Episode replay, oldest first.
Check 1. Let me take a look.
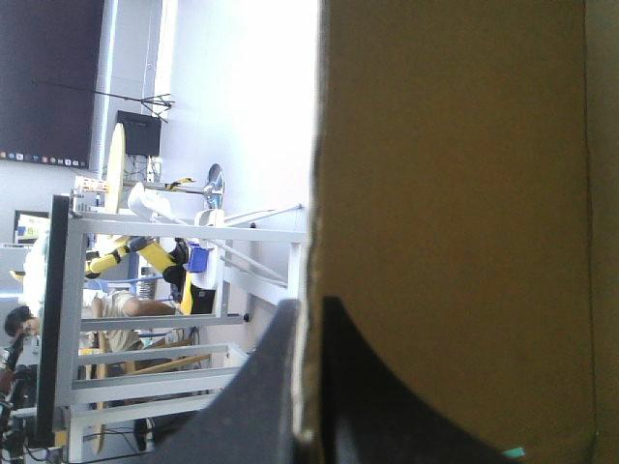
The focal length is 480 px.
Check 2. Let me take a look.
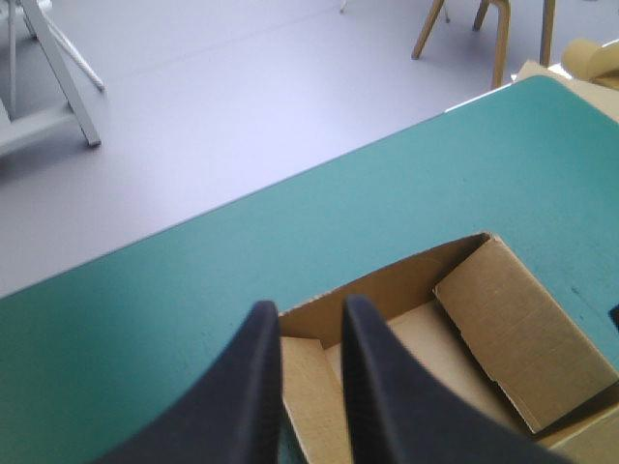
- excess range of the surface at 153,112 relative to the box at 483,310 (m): 1.4
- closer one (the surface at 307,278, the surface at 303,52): surface at 307,278
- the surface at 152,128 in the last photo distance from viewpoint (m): 1.9
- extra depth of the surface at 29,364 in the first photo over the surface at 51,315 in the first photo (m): 1.0
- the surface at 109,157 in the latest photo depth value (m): 1.8
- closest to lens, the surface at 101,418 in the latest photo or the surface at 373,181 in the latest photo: surface at 101,418 in the latest photo
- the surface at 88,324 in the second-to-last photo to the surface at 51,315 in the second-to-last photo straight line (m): 1.3
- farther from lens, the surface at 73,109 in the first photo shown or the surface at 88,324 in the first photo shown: surface at 73,109 in the first photo shown
